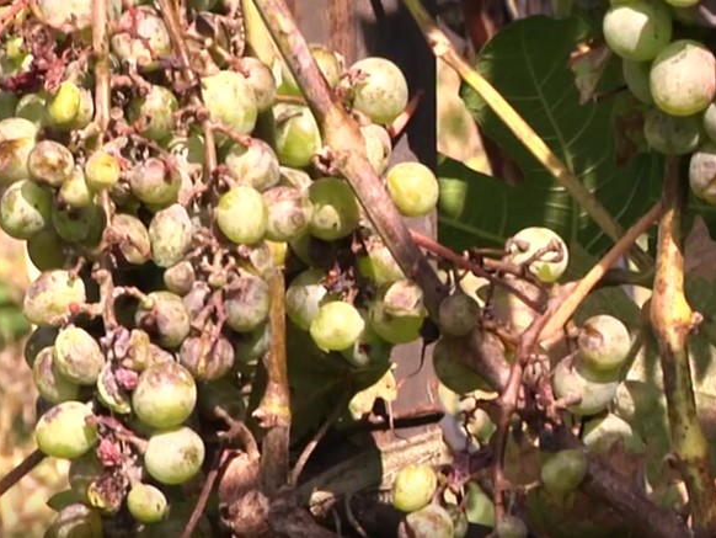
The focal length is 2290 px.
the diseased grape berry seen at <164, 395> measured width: 1.4 cm
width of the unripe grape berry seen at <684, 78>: 1.4 cm
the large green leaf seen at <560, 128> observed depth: 62.9 cm
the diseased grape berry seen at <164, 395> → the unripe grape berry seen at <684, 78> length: 13.2 cm
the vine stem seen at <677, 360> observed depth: 51.5 cm
